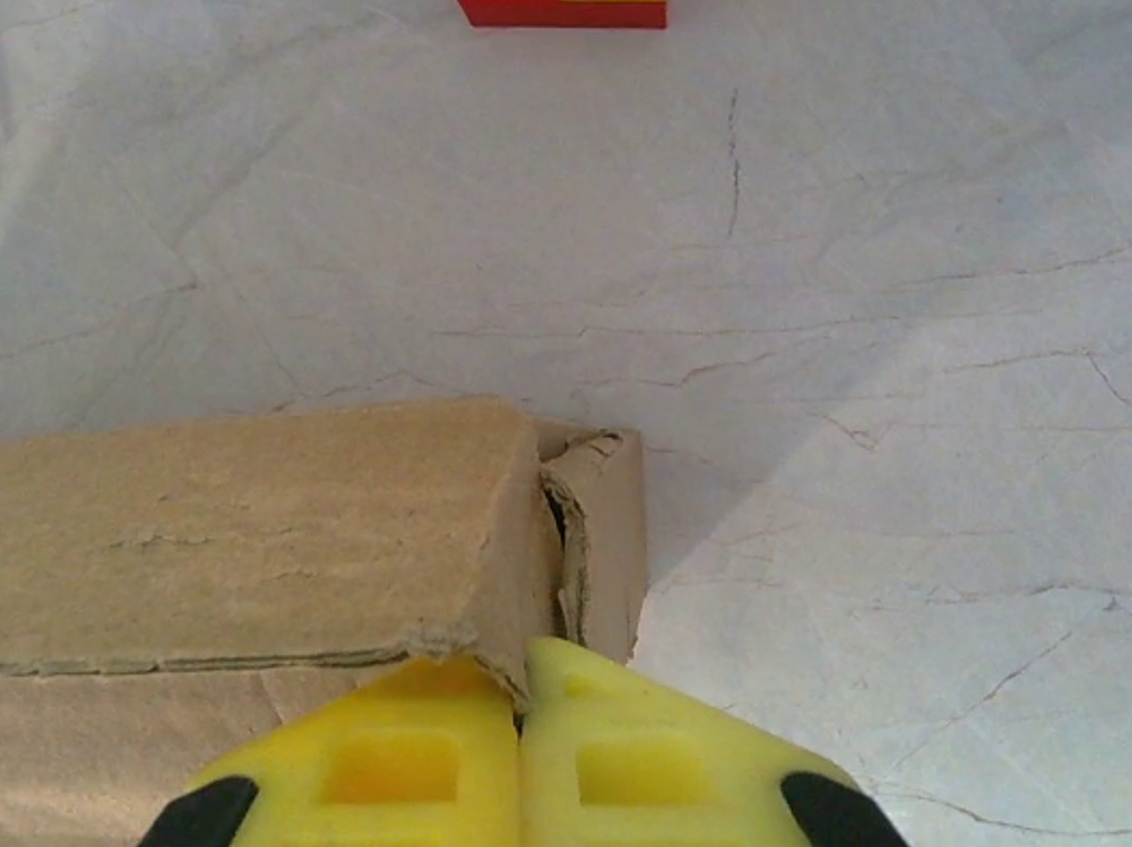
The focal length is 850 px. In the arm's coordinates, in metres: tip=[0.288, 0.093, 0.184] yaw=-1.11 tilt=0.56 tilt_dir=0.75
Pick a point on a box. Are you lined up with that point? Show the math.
Box: at (42, 710)
Where the gripper would land: (613, 522)
Gap right in the image ≈ -0.058 m
Gap up in the image ≈ -0.005 m
Image right, in the arm's axes = (cos(yaw), sin(yaw)) = (cos(-1.11), sin(-1.11)) = (0.445, -0.896)
Image up, in the arm's axes = (-sin(yaw), cos(yaw)) = (0.896, 0.445)
Move = gap right × image right + gap up × image up = -0.058 × (0.445, -0.896) + (-0.005) × (0.896, 0.445) = (-0.030, 0.050) m
New position = tip + move = (0.288, 0.093) + (-0.030, 0.050) = (0.258, 0.143) m
Distance to move = √((-0.030)² + 0.050²) = 0.058 m
Lined up (within 0.02 m)? 0.058 ≥ 0.02, so no
